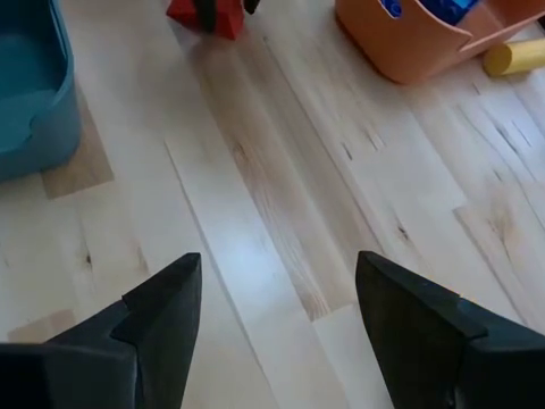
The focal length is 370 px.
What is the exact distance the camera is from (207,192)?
27.2cm

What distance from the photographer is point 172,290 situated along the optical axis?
77 millimetres

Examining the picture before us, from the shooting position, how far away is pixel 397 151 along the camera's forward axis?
32.9cm

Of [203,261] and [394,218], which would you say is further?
[394,218]

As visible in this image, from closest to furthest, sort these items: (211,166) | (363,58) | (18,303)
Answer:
(18,303)
(211,166)
(363,58)

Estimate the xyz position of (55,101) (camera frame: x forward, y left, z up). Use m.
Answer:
(0.182, 0.112, 0.053)

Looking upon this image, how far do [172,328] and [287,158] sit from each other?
0.236m

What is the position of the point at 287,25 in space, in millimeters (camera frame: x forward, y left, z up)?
(352, -14, 169)

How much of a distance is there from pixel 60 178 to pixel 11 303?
0.287 ft

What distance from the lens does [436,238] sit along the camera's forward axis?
307 millimetres

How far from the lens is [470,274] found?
0.303 meters

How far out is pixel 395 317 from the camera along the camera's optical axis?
0.274 ft

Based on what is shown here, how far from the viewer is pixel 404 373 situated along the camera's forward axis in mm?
81

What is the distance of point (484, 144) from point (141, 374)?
0.378m

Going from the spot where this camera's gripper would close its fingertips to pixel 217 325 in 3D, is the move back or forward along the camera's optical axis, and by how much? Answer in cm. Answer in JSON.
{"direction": "forward", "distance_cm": 13.2}

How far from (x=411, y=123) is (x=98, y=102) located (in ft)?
0.884

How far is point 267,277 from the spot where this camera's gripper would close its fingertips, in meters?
0.155

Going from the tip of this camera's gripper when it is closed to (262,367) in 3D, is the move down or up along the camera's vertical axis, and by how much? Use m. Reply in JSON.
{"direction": "down", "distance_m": 0.087}

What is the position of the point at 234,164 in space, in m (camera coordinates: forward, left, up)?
(0.286, 0.030, 0.031)

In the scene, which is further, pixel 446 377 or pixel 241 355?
pixel 241 355

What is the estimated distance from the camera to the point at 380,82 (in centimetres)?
35.4

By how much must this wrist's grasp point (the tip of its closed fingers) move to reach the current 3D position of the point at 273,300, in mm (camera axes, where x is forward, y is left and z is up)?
(147, 1, -47)

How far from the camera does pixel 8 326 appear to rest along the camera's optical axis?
0.688 feet

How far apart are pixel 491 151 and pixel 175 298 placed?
0.363 metres

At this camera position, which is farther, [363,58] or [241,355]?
[363,58]

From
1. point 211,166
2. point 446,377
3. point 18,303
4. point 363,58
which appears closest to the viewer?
point 446,377

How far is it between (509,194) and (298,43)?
233mm
